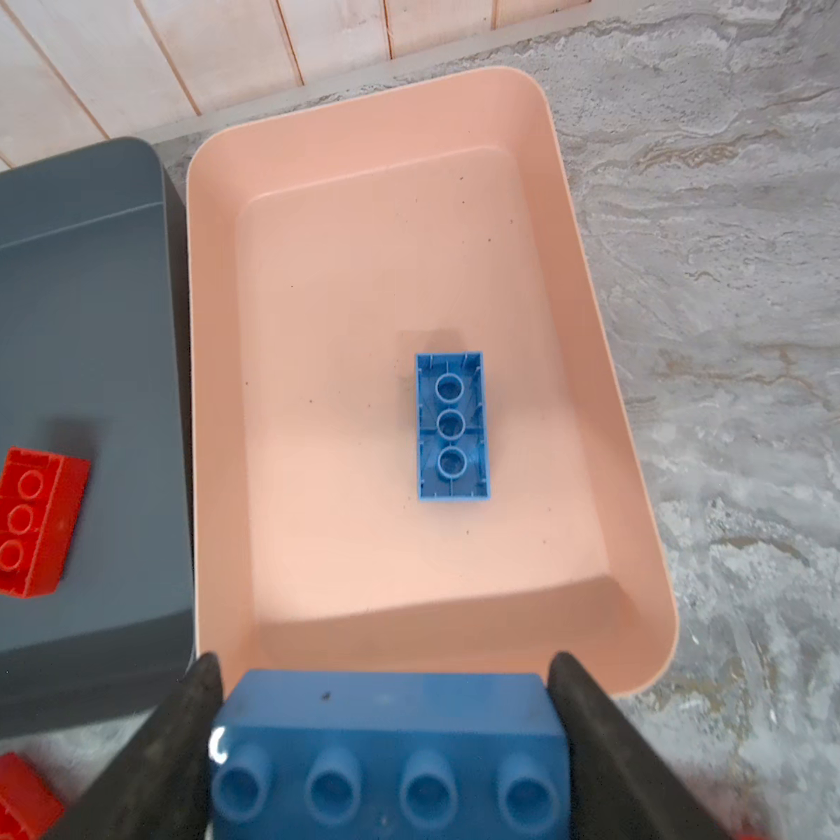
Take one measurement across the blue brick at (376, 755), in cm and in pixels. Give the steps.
True size ≈ 5.8 cm
Edge pixels: (208, 755), (568, 755)
Apparent size = 568 − 208 = 360 px
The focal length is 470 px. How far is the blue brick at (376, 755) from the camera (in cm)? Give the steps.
Depth = focal length × true size ÷ apparent size = 470 × 5.8 ÷ 360 = 7.6 cm
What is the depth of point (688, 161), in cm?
25.6
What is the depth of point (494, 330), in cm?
24.5
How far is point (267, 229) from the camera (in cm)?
27.8
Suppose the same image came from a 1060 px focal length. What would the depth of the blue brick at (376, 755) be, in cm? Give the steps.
Depth = focal length × true size ÷ apparent size = 1060 × 5.8 ÷ 360 = 17.1 cm
